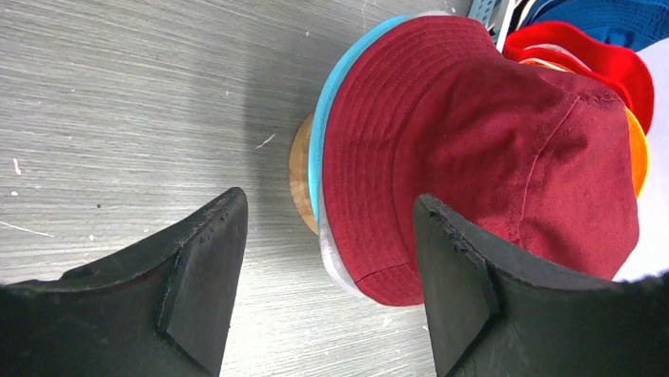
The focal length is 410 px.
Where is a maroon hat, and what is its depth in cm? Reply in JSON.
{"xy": [496, 134], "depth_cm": 22.7}
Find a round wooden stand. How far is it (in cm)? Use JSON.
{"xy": [299, 198], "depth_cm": 38.6}
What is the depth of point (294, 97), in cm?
40.9
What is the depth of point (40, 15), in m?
0.287
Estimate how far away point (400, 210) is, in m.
0.262
